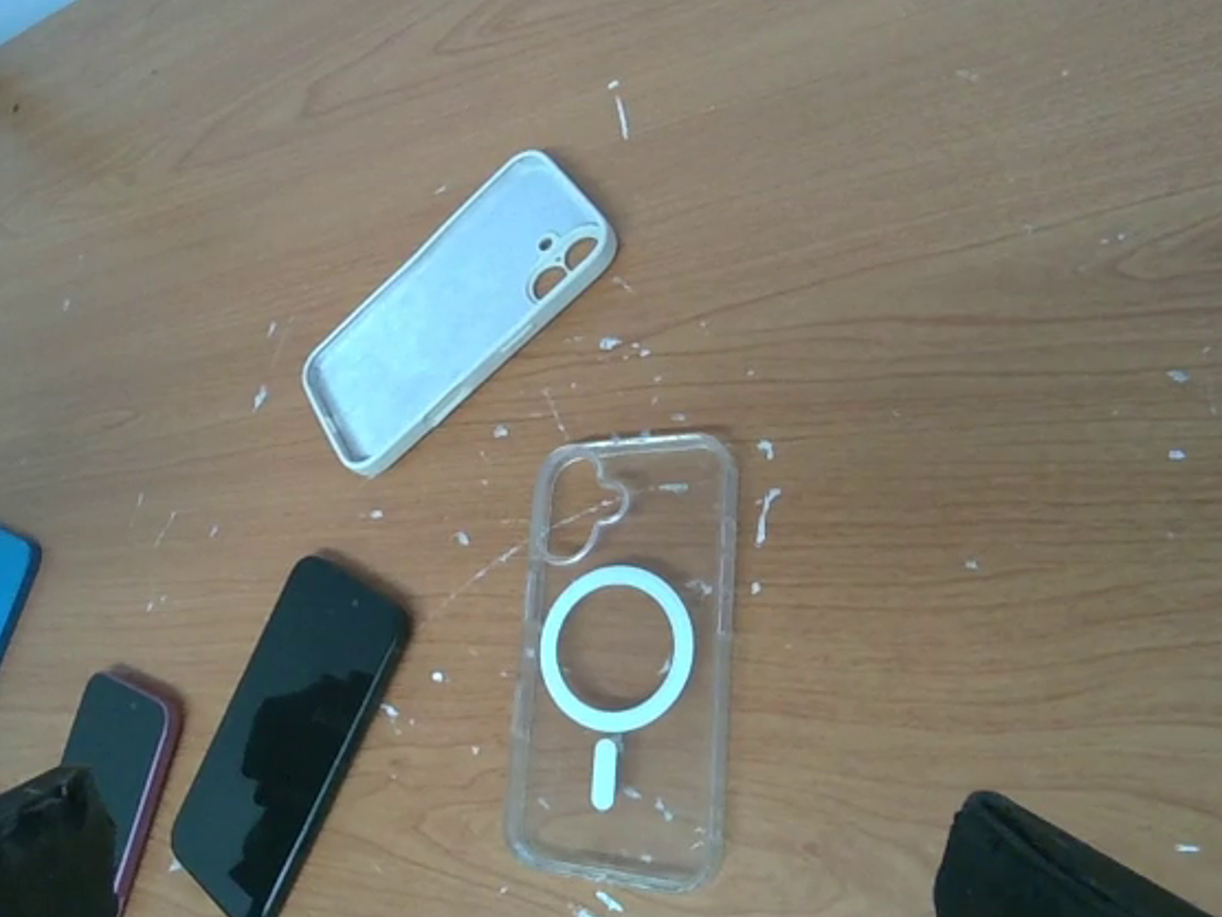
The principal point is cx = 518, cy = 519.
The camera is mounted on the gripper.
Identify the purple-edged phone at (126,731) and give its position relative to the camera as x, y, z in centimeters, using the axes x right, y down, z forward. (-18.6, 10.1, 40.7)
